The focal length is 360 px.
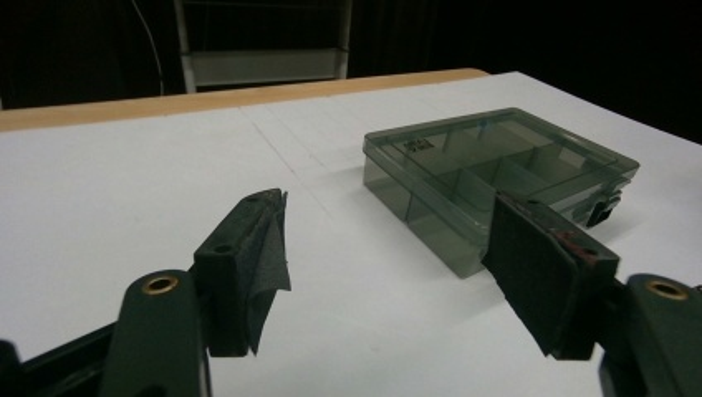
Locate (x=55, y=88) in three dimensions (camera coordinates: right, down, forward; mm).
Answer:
(-1027, -384, 1236)

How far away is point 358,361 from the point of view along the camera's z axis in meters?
0.26

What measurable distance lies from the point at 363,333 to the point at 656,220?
408mm

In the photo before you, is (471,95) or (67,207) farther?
(471,95)

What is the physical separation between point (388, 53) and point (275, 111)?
1009 millimetres

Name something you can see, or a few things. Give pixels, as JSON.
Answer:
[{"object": "box", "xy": [495, 179]}]

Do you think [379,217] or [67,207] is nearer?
[67,207]

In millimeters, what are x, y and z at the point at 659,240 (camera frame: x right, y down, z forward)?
(353, 48, 408)

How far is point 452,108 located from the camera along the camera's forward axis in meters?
0.70

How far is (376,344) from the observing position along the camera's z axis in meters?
0.27

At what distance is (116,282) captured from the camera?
24.8 cm

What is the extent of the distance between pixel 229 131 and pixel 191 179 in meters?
0.13

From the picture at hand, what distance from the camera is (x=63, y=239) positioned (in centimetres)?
25.3

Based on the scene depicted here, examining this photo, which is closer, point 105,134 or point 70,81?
point 105,134

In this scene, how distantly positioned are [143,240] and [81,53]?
1.30 meters

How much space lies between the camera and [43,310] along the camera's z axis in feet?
0.66

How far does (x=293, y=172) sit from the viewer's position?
1.482ft

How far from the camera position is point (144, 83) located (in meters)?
1.29
